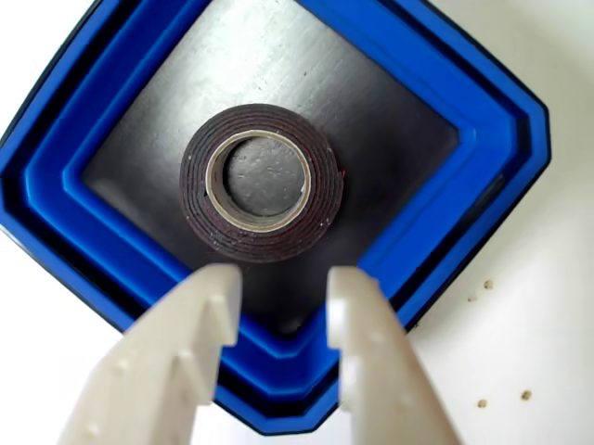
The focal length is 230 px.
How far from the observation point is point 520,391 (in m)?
0.150

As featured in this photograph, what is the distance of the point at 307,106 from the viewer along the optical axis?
13.7cm

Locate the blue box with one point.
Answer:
(483,139)

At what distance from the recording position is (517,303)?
0.142 meters
